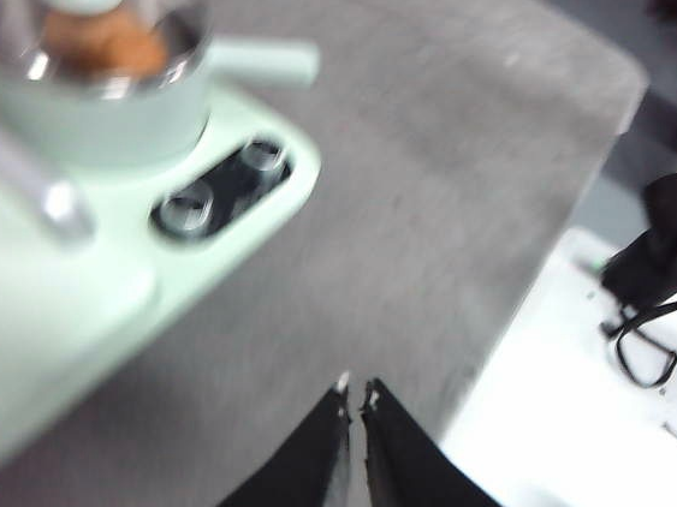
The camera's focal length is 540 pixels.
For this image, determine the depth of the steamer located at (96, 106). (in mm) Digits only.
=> 346
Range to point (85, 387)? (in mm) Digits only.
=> 339
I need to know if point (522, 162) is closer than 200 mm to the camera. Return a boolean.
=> false
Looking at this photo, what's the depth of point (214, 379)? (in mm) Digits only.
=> 402
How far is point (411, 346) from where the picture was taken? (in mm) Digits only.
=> 454
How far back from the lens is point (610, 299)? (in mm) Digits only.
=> 561
